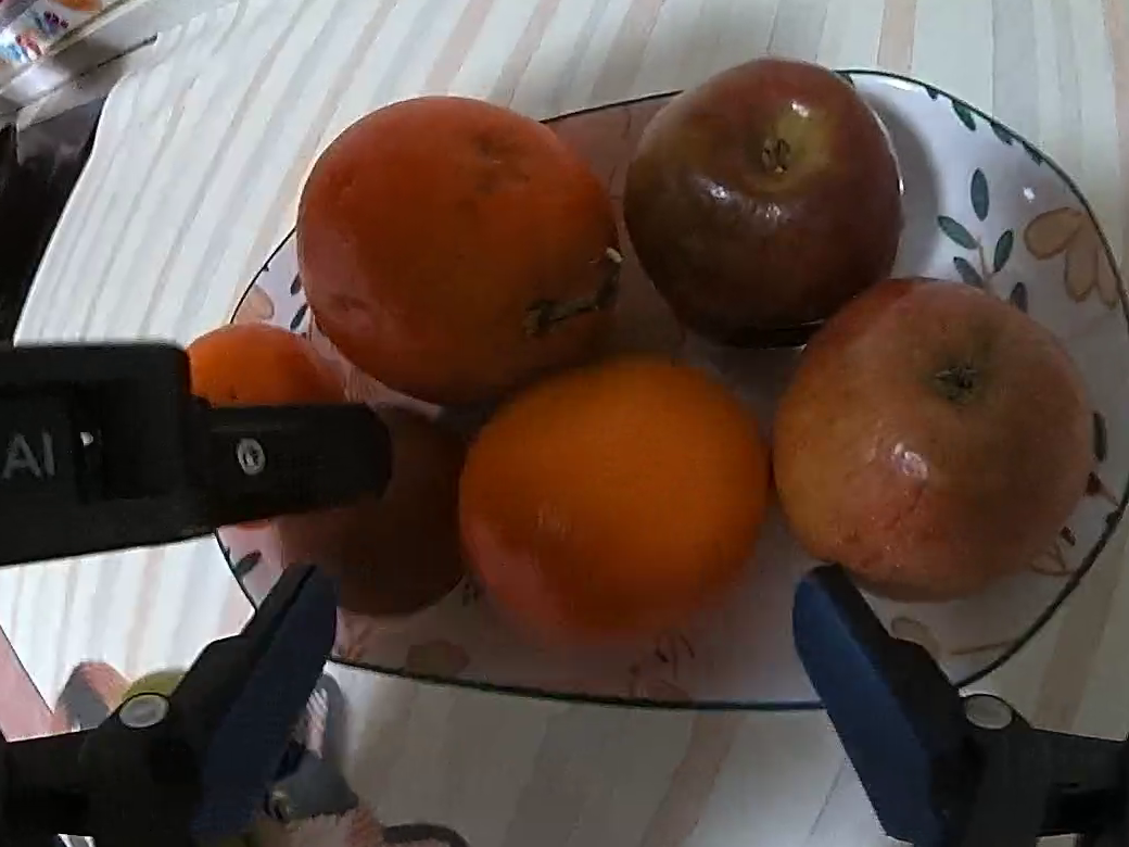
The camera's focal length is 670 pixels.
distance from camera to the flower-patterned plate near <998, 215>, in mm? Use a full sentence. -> The z-distance from the camera to the flower-patterned plate near <998, 215> is 141 mm.
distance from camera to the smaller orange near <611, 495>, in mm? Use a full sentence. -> The z-distance from the camera to the smaller orange near <611, 495> is 119 mm.
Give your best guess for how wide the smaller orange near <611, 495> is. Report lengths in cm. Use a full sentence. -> The estimated width of the smaller orange near <611, 495> is 6.0 cm.
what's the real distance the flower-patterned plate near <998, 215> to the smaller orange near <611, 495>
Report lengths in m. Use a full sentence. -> The segment joining the flower-patterned plate near <998, 215> and the smaller orange near <611, 495> has a length of 0.123 m.
